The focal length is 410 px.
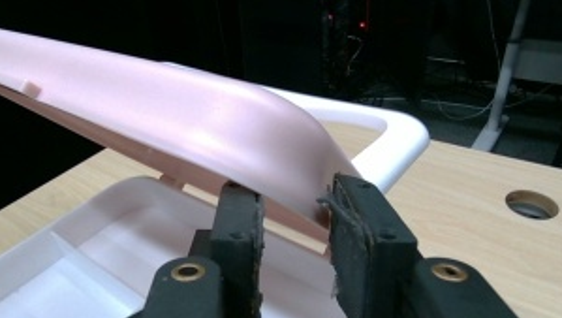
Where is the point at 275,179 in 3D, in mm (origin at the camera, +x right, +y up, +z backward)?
(-1, -5, -91)

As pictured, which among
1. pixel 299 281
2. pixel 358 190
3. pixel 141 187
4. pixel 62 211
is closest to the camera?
pixel 358 190

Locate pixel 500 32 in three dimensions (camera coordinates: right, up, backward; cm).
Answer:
(90.2, 51.6, -174.9)

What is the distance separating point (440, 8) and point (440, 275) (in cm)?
223.5

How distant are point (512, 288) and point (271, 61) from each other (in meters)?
1.498

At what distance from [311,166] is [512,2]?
188.4 centimetres

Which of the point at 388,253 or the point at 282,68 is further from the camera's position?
the point at 282,68

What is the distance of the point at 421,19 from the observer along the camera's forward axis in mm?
1569

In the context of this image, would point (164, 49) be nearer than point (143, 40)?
No

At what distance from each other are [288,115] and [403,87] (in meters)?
1.905

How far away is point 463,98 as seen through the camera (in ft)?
6.724

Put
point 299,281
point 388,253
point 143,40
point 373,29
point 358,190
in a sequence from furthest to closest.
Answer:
point 373,29 → point 143,40 → point 299,281 → point 358,190 → point 388,253

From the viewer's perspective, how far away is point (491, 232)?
0.417m

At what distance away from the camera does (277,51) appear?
1721 mm

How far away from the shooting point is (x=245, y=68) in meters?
1.756

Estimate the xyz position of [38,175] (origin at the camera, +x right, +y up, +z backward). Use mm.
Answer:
(-751, -52, -1224)

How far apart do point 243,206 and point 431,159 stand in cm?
49.1

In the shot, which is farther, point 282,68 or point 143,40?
point 282,68

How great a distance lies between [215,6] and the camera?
1541 mm

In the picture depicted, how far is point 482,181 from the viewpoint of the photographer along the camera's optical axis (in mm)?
488

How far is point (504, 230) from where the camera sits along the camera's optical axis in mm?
418

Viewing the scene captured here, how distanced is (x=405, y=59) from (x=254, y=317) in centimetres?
186.9

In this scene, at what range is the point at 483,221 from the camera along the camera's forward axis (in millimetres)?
432
